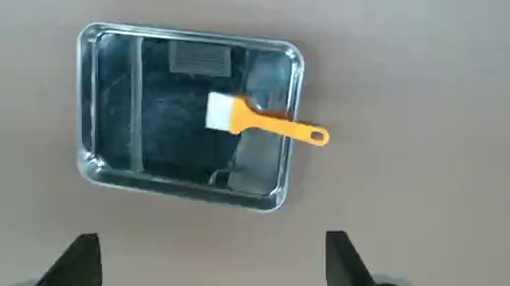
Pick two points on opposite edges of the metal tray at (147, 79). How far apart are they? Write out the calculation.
Actual span ≈ 20.3 cm
Edges: (173, 194), (193, 32)
Span in pixels = √((193 - 173)² + (194 - 32)²) = 163 px
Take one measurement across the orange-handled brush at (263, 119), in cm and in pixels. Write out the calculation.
Actual span ≈ 14.3 cm
Edges: (207, 110), (327, 130)
Span in pixels = √((327 - 207)² + (130 - 110)²) = 122 px
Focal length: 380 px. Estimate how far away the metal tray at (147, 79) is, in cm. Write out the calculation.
Depth = focal length × actual span / span in pixels = 380 × 20.3 / 163 = 47.3 cm
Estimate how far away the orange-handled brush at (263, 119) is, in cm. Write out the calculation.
Depth = focal length × actual span / span in pixels = 380 × 14.3 / 122 = 44.5 cm
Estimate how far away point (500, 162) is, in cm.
41.9
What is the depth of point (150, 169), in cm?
49.3
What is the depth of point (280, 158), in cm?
45.8
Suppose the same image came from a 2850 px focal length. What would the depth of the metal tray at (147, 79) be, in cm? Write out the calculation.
Depth = focal length × actual span / span in pixels = 2850 × 20.3 / 163 = 354.9 cm
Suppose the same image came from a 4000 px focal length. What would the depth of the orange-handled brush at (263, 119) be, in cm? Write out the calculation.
Depth = focal length × actual span / span in pixels = 4000 × 14.3 / 122 = 468.9 cm
